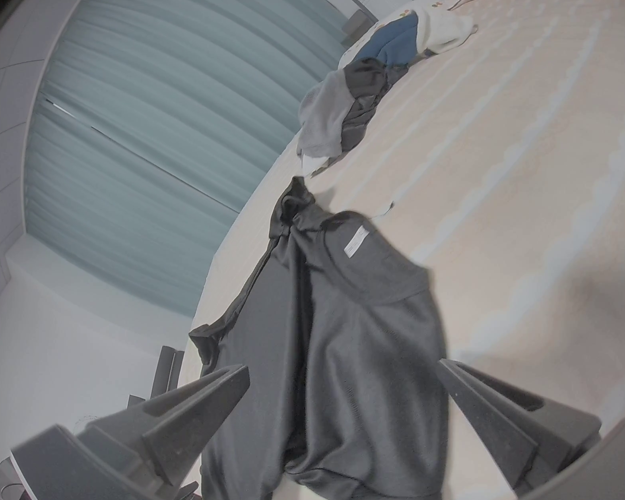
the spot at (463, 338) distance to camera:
9.2 cm
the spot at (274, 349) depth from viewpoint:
24.2 cm
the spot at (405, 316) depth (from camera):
12.7 cm
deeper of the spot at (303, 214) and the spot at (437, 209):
the spot at (303, 214)
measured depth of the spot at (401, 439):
8.2 cm
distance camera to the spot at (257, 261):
47.7 cm
